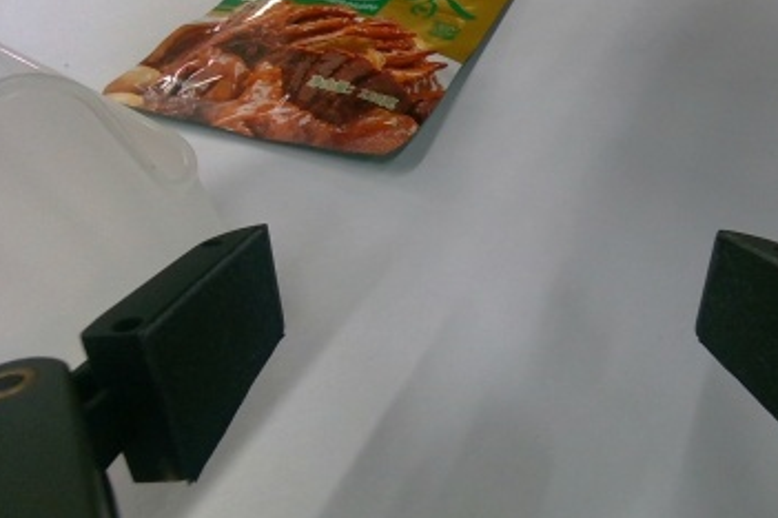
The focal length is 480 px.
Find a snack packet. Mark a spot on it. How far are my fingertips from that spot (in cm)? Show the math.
Where the fingertips would meet: at (499, 269), depth ≈ 11.2 cm
Snack packet: at (304, 69), depth ≈ 22.6 cm
Forward = object depth − fingertip depth = 22.6 − 11.2 = 11.4 cm
Right of the fingertips ≈ -8.2 cm
Down from the fingertips ≈ -9.3 cm
Total distance = √(forward² + right² + down²) = √(11.4² + (-8.2)² + (-9.3)²) = 16.8 cm
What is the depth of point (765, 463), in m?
0.13
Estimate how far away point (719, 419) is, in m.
0.13
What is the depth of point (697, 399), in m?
0.14
